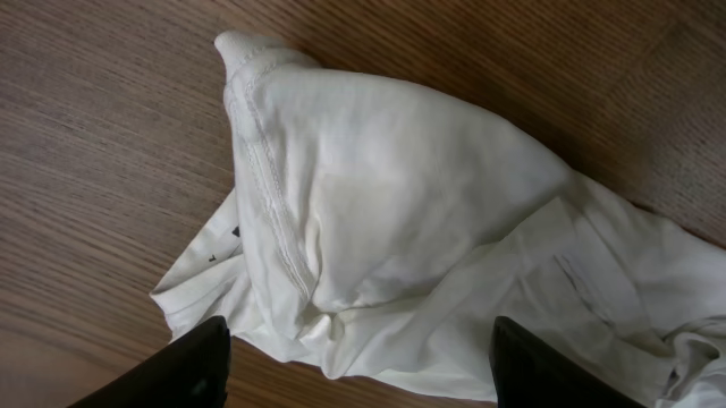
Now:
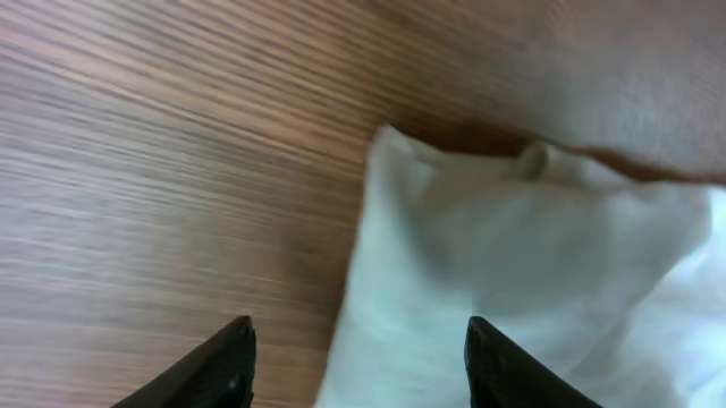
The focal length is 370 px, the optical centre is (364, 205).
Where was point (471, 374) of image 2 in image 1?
on the gripper
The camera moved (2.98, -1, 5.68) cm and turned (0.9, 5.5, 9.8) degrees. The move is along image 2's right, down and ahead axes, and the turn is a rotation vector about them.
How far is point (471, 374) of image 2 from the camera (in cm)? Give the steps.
Same point in image 1: it moves with the camera, so can't triangulate
Depth by eye ≈ 9.0 cm
